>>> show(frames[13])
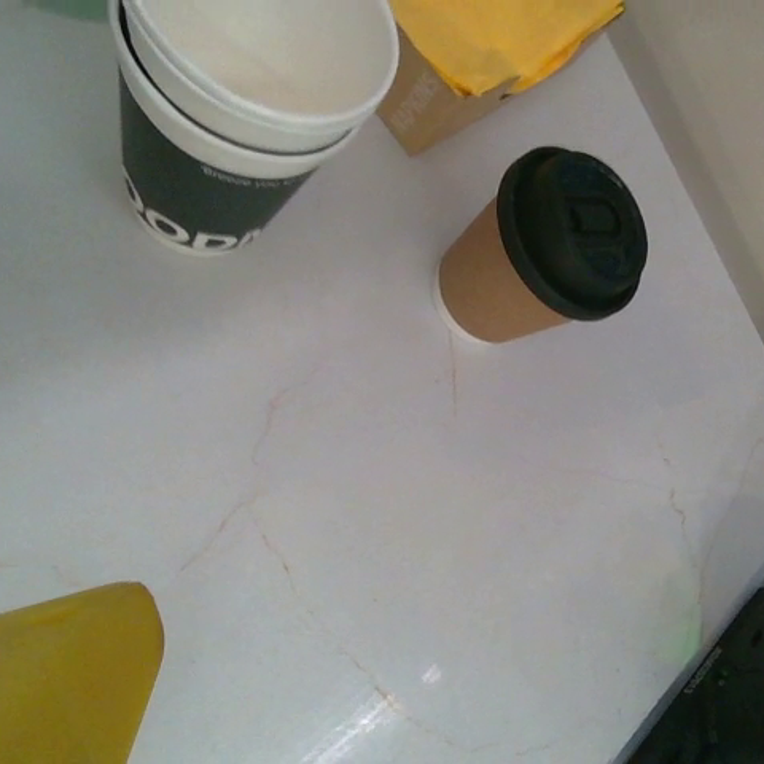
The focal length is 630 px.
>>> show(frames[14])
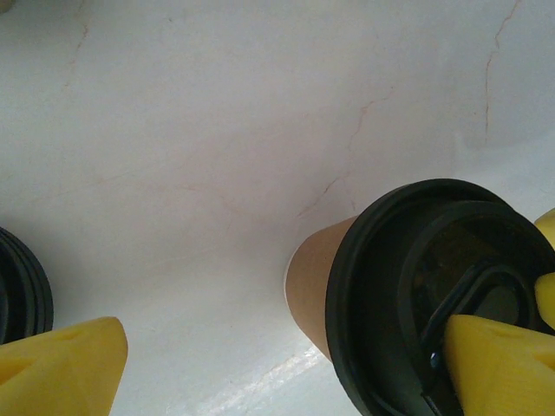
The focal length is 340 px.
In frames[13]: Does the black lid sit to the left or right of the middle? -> Right.
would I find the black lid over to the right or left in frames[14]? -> Right.
